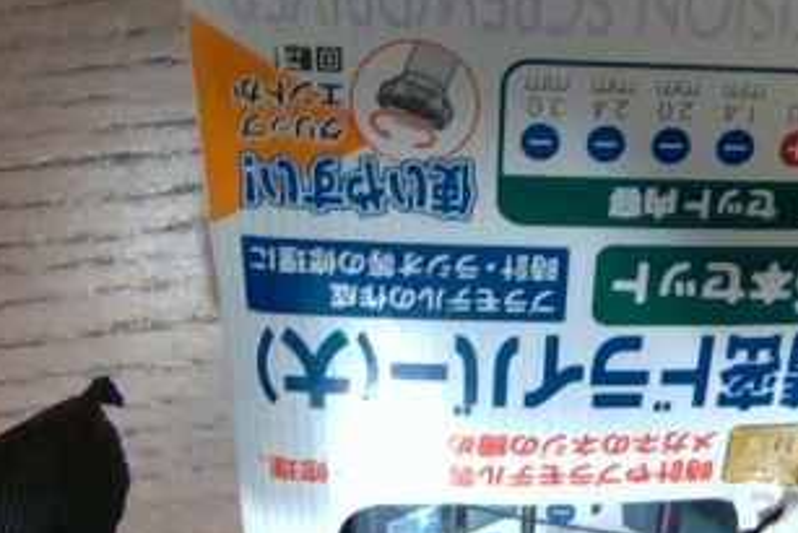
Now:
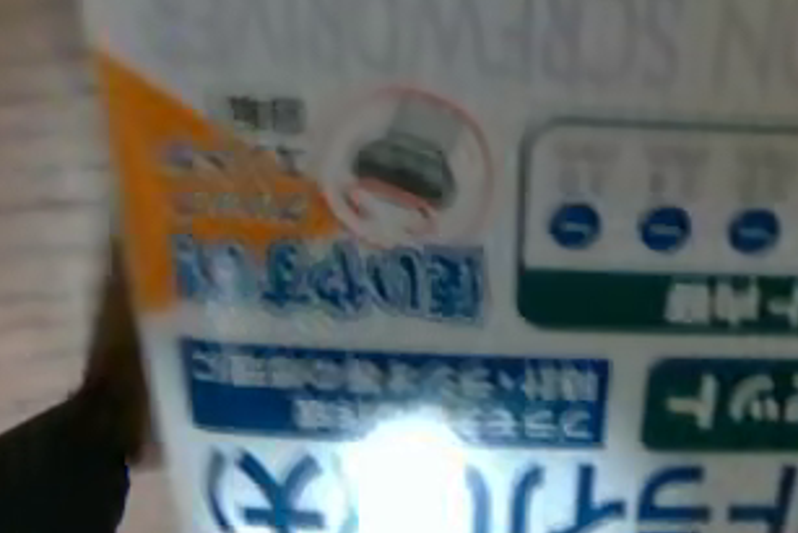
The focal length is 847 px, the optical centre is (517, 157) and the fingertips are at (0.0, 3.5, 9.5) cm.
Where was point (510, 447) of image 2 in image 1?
[493, 321]
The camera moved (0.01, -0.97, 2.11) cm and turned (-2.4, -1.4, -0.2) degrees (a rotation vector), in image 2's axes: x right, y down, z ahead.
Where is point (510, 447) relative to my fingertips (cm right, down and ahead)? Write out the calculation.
In image 1: (493, 321)
Lens distortion: small
With the camera's turn undone = (493, 321) rotated by (2.4, 1.4, 0.2) degrees = (513, 284)
Parallax in y = 284 − 447 = -163 px
Pixels from centre = 284 − 157 = 127 px
Depth = (focal length × move down − pixels from centre × move ahead) / parallax = (847 × (-0.97) − 127 × 2.11) / (-163) = (-821.59 − 267.97) / (-163) = -1089.56 / (-163) = 6.7 cm
Right of the camera = (x − centre x) × depth / focal length = (510 − 517) × 6.7 / 847 = -0.1 cm
Down from the camera = (y − centre y) × depth / focal length = (447 − 157) × 6.7 / 847 = 2.3 cm
From the fingertips = (right, down, depth) − fingertips = (-0.1, 2.3, 6.7) − (0.0, 3.5, 9.5) = (-0.1, -1.2, -2.8) cm
If I closed now, would that point be between the fingertips? no
